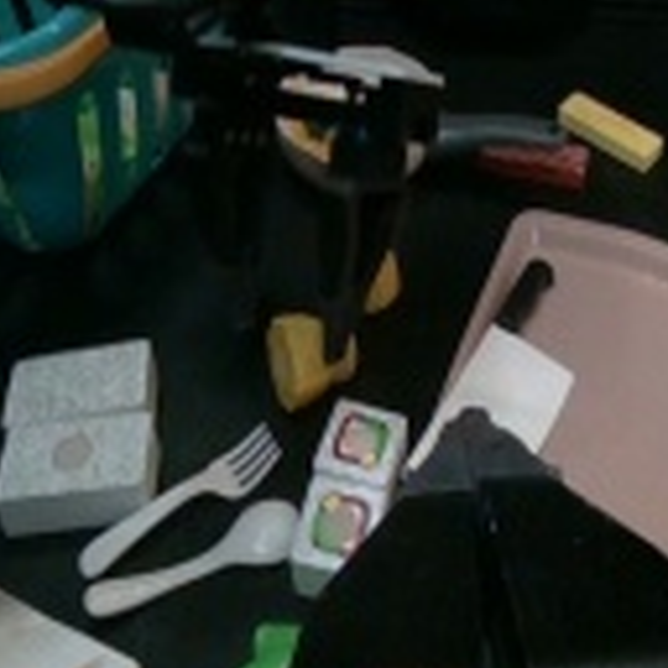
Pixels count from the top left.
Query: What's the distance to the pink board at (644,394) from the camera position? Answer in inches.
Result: 17.9 inches.
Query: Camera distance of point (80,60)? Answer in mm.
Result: 466 millimeters.
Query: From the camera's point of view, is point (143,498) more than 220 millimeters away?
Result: Yes.
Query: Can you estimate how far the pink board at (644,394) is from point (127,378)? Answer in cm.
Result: 28.9 centimeters.
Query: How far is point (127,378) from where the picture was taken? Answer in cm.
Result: 46.1 centimeters.
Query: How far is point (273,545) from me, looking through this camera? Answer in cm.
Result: 41.1 centimeters.
